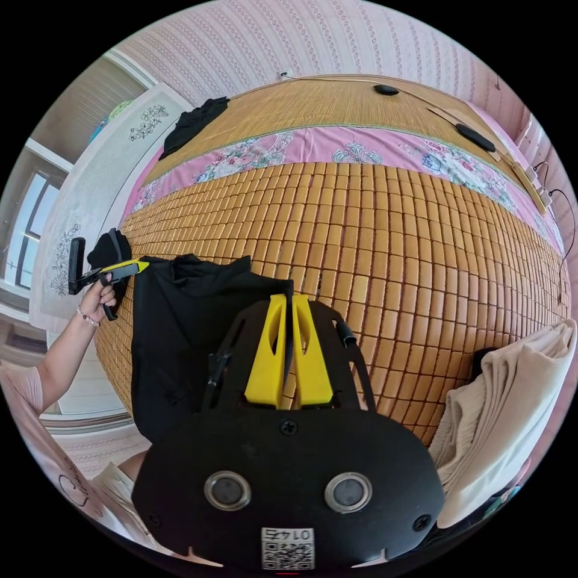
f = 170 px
<question>Tell me the distance between the camera and the spot at (348, 275). Round it.</question>
<answer>It's roughly 11 inches from the lens.</answer>
<question>Tell me the distance between the camera and the spot at (327, 183). Round it.</question>
<answer>It's roughly 12 inches from the lens.</answer>
<question>Tell me the distance between the camera and the spot at (383, 229). Round it.</question>
<answer>It's roughly 10 inches from the lens.</answer>
<question>Tell me the distance between the camera and the spot at (232, 259). Round it.</question>
<answer>It's roughly 14 inches from the lens.</answer>
